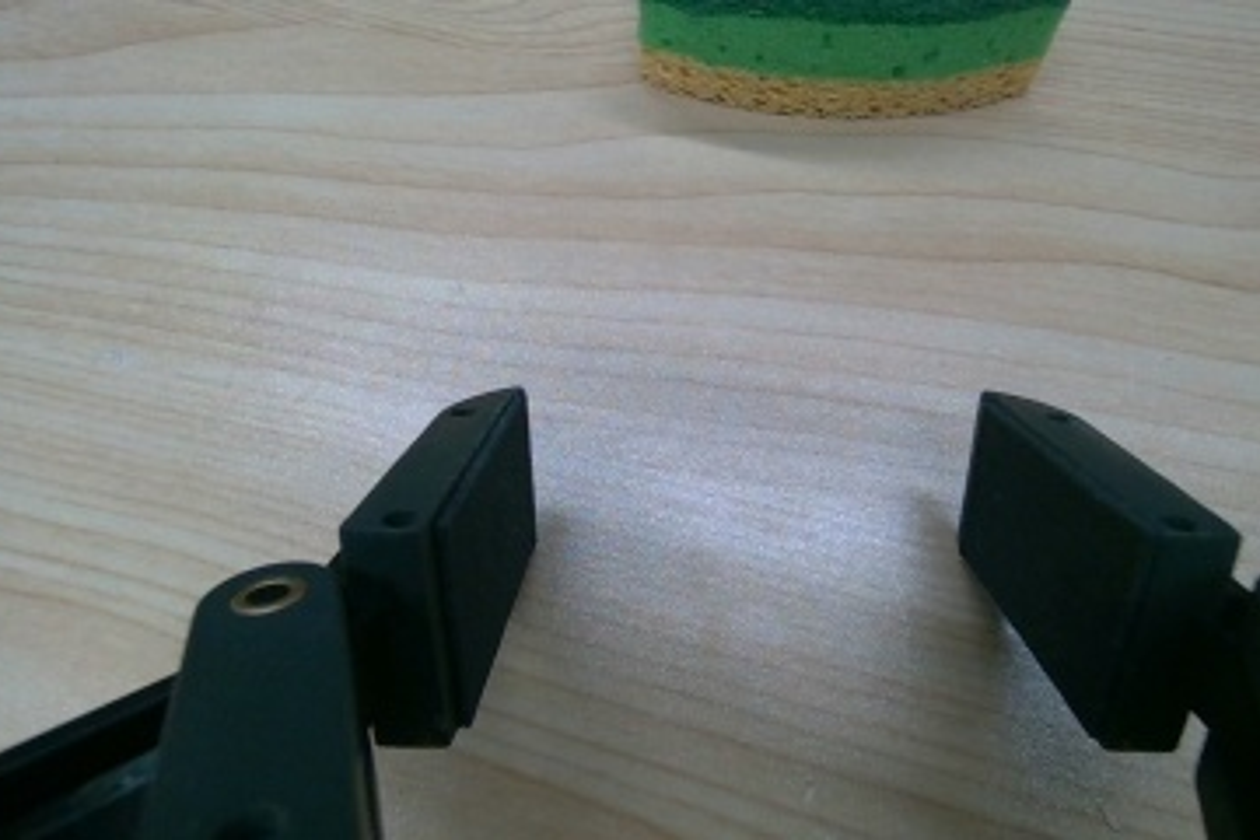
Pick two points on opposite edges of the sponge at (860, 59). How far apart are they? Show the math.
True span ≈ 7.8 cm
Edges: (642, 59), (1041, 59)
Span in the image = 1041 − 642 = 399 px
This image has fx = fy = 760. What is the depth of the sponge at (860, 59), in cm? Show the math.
Distance from the camera = focal length × true span / span in the image = 760 × 7.8 / 399 = 14.9 cm
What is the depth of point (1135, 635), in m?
0.066
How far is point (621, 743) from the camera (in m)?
0.097
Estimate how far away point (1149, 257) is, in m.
0.136
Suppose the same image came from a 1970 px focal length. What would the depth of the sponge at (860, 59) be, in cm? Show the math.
Distance from the camera = focal length × true span / span in the image = 1970 × 7.8 / 399 = 38.5 cm
